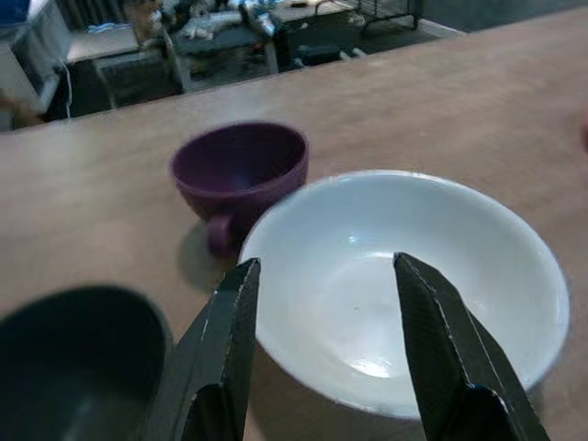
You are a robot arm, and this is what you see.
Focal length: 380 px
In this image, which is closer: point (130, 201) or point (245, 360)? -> point (245, 360)
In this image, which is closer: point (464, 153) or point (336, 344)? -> point (336, 344)
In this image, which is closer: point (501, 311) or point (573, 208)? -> point (501, 311)
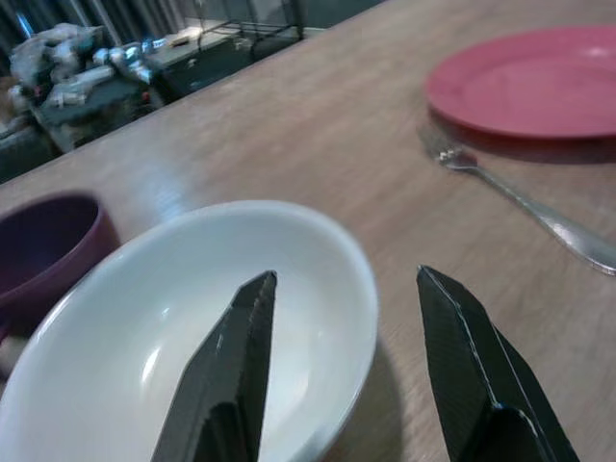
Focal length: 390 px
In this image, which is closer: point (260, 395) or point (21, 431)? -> point (260, 395)
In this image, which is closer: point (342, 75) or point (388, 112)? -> point (388, 112)
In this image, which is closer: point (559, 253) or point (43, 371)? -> point (43, 371)
